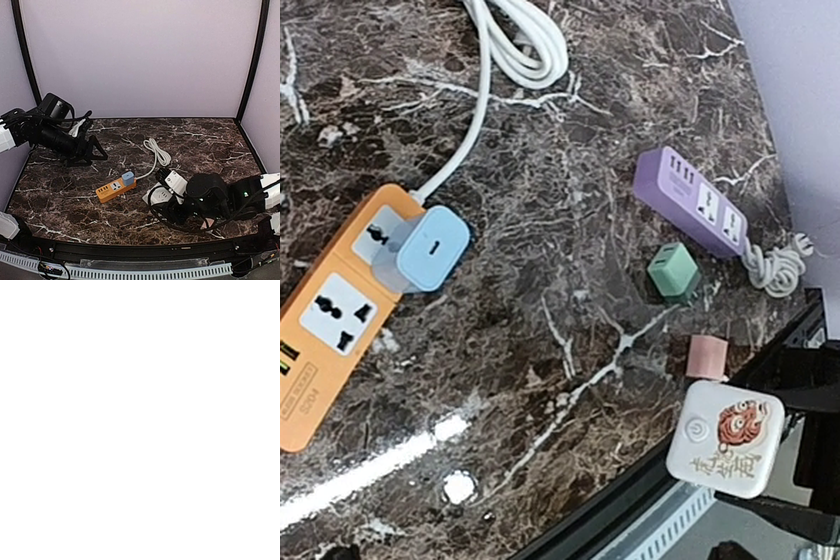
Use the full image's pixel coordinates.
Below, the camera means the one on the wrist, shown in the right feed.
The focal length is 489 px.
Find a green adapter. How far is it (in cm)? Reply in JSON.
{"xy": [671, 273], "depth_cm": 42.4}
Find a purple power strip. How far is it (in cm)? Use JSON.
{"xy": [692, 203], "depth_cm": 43.6}
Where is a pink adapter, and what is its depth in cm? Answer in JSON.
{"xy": [707, 356], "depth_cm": 46.0}
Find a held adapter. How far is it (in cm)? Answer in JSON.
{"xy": [725, 441], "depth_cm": 24.0}
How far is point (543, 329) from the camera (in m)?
0.371
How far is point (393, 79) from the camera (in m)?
0.295
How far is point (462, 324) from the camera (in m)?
0.330
